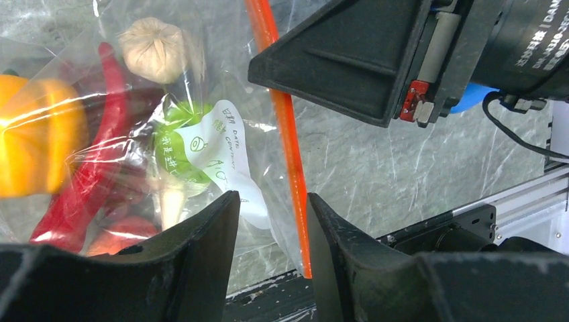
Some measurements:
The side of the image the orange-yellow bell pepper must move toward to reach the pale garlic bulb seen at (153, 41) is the right.
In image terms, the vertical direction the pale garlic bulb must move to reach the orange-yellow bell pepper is down.
